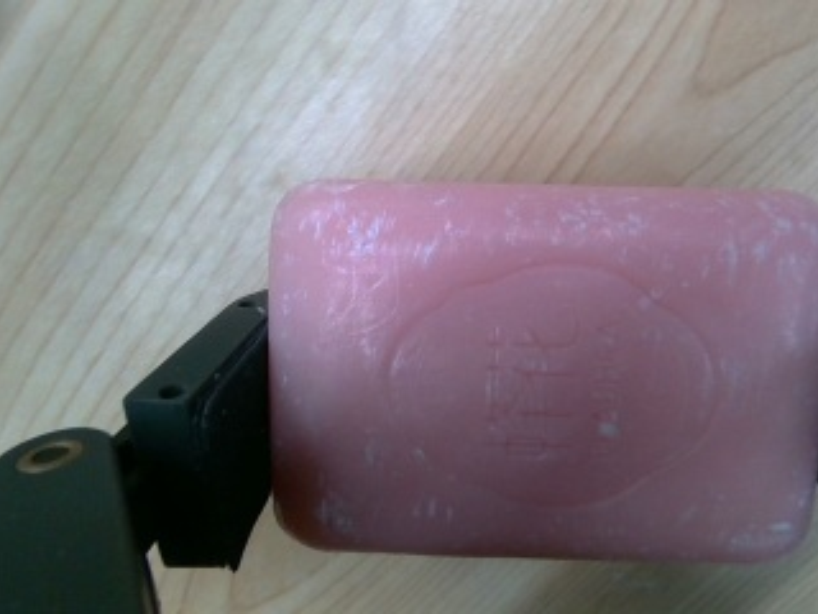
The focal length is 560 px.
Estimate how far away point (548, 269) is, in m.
0.07
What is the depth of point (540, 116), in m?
0.10
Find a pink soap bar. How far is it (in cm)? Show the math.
Pixel: (553, 344)
Endpoints: (547, 557), (554, 189)
Size in the image = √((554 − 547)² + (557 − 189)²) = 368 px
Physical size ≈ 4.7 cm
Depth = focal length × physical size / size in the image = 560 × 4.7 / 368 = 7.2 cm
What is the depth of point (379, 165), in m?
0.11
